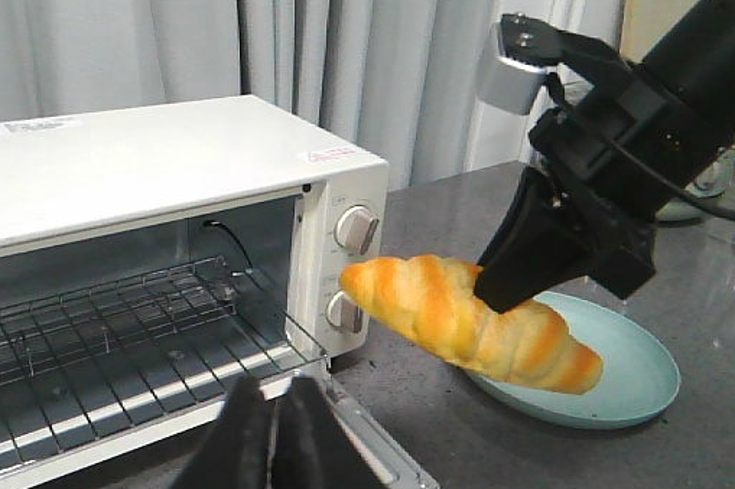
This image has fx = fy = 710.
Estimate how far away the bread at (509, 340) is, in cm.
38.6
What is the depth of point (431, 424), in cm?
58.3
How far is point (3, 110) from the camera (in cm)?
68.0
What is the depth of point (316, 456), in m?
0.09
